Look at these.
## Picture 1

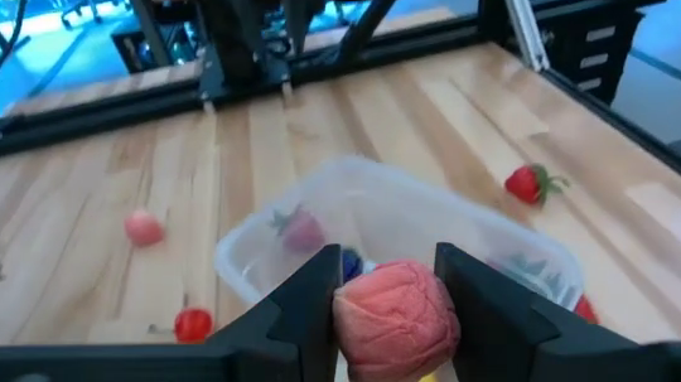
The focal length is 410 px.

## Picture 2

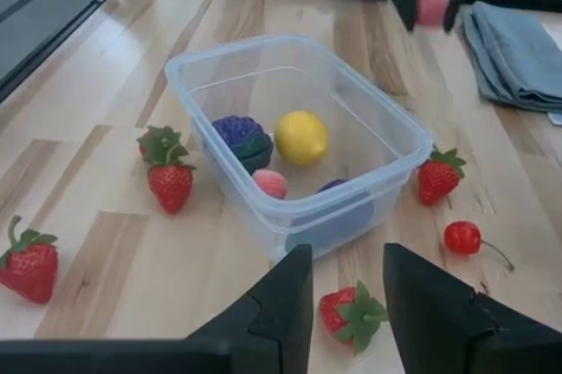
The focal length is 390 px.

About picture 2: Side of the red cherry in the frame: right.
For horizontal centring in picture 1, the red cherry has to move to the right.
